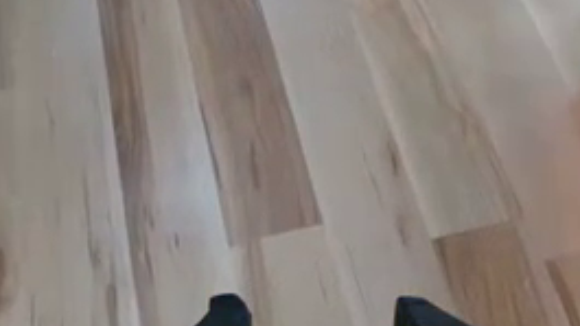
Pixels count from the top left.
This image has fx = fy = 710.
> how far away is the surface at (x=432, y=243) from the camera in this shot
Its depth is about 12.4 inches.
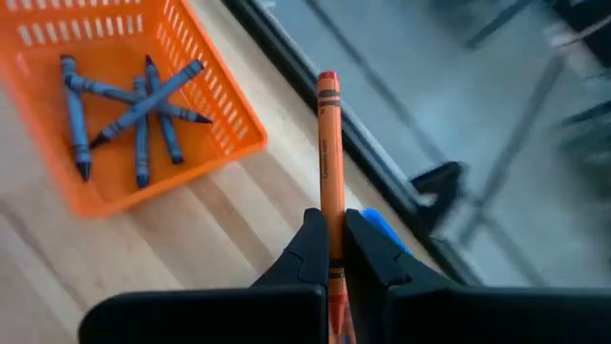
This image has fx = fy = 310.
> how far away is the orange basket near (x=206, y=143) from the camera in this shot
Its depth is about 9.5 inches.
